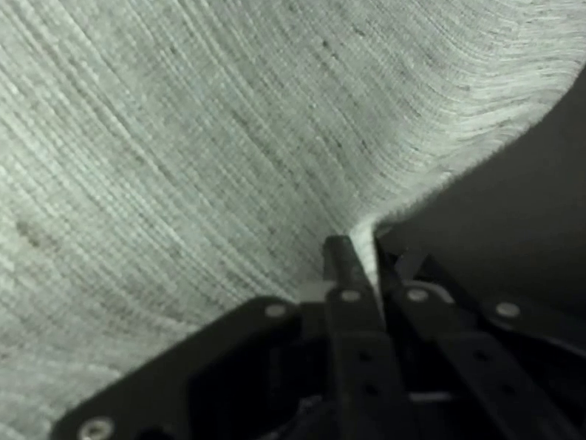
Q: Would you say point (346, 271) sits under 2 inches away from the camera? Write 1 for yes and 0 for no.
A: 0
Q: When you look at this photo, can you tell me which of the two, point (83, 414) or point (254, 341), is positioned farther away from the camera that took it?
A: Point (254, 341).
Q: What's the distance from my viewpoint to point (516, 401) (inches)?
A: 3.5 inches.
